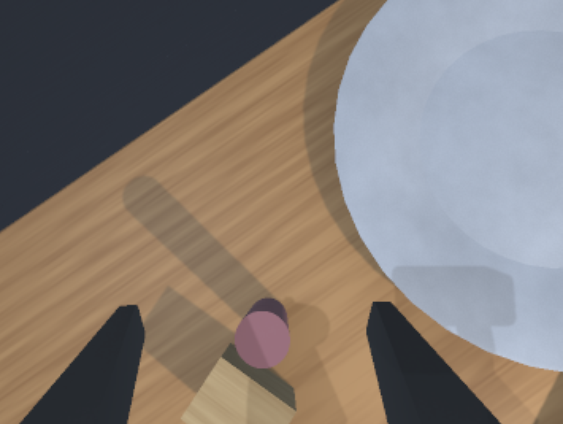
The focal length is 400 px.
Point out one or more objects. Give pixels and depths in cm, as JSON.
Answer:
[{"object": "plate", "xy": [516, 148], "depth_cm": 25.8}, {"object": "cylinder", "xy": [264, 334], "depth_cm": 17.0}, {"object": "block", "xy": [241, 410], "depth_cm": 20.2}]

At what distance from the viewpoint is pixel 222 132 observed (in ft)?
0.86

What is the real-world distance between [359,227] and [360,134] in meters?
0.06

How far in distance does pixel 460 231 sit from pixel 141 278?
0.649ft

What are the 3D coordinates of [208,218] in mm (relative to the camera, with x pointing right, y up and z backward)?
(-47, -4, -256)

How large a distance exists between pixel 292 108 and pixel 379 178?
0.07 m

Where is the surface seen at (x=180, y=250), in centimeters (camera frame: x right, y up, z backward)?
(-6.5, -2.4, -25.3)

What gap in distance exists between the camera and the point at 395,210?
0.24 metres

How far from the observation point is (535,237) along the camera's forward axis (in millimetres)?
251

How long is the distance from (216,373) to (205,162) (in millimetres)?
129

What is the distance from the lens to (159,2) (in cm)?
107.0

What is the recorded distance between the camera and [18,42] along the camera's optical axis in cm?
105.5

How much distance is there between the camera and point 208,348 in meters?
0.24

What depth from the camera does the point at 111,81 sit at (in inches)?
40.89

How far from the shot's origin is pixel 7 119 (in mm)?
1024
